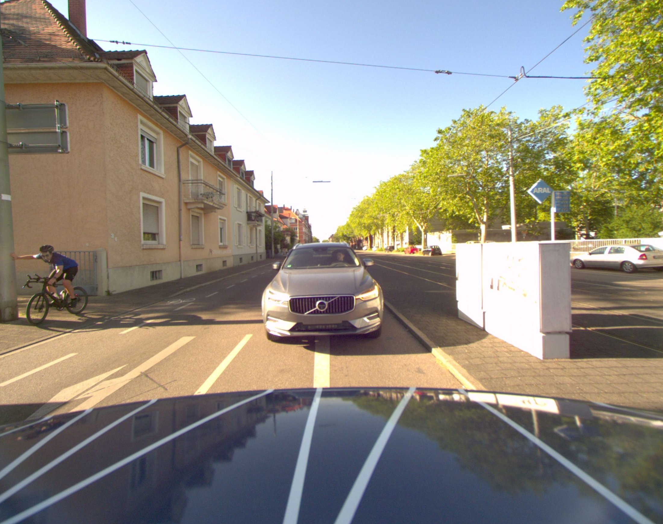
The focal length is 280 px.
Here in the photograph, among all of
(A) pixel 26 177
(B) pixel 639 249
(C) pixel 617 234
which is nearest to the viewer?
(A) pixel 26 177

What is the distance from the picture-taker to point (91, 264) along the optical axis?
8.88m

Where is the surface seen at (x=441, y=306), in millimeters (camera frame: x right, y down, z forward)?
(2693, 1090, 7058)

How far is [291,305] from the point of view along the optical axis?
12.6 ft

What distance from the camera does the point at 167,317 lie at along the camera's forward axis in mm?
7048

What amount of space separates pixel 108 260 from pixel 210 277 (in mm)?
6187

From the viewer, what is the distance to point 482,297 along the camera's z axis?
4.54 metres

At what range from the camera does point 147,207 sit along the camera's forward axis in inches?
447

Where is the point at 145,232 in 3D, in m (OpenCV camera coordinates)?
(-7.91, -1.25, 11.23)

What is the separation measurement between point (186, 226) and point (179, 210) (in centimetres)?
122

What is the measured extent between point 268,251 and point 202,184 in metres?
22.8

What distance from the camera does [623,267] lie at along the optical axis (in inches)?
581

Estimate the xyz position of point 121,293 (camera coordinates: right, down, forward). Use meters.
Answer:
(-7.56, 1.13, 9.56)

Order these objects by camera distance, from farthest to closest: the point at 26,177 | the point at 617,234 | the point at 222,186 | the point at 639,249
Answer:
the point at 617,234, the point at 222,186, the point at 639,249, the point at 26,177

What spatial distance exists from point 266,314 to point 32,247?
33.9 ft

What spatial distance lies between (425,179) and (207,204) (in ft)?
68.7

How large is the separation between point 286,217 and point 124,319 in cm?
7272

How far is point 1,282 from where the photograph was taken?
218 inches

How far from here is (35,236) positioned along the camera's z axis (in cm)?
876

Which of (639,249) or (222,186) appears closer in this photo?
(639,249)

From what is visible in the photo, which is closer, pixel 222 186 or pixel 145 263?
pixel 145 263

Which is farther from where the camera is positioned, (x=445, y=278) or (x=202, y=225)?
(x=202, y=225)

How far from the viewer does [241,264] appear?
2409cm
